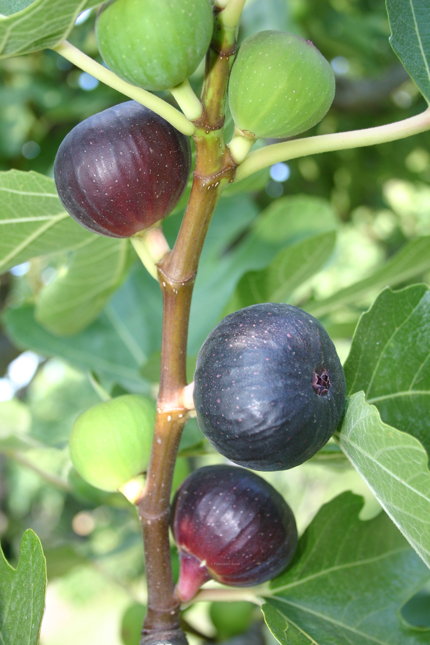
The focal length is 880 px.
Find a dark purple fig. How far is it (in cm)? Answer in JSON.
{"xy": [268, 386], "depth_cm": 24.9}
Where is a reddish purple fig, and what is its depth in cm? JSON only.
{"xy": [122, 170], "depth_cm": 27.1}
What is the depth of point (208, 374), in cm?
25.6
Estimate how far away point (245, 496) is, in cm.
31.1
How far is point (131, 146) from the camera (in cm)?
27.0
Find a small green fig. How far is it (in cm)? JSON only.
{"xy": [280, 85], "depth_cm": 25.1}
